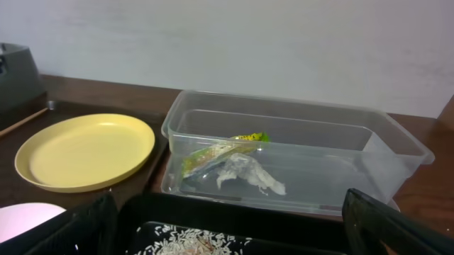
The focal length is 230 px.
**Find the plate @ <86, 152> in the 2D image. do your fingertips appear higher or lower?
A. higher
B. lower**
B

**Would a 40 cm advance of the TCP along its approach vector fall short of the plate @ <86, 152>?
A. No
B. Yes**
A

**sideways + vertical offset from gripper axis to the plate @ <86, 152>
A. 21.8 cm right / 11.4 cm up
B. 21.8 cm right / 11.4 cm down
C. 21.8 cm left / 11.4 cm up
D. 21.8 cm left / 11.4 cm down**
D

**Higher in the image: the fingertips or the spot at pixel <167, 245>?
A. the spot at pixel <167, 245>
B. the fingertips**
B

